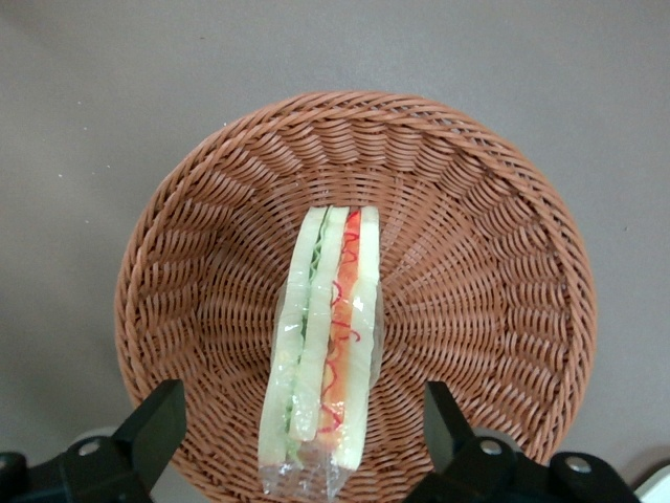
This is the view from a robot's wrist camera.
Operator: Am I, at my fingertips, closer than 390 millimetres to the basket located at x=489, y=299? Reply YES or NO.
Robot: YES
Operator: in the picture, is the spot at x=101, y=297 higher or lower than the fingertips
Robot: higher
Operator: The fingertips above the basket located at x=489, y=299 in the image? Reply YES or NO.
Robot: NO
